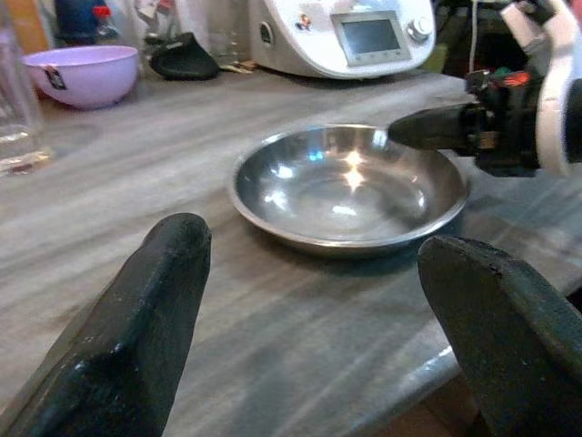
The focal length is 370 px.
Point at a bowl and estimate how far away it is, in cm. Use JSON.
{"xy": [346, 186], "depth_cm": 28.4}
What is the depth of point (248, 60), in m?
0.672
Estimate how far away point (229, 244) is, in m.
0.230
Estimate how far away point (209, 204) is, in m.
0.271
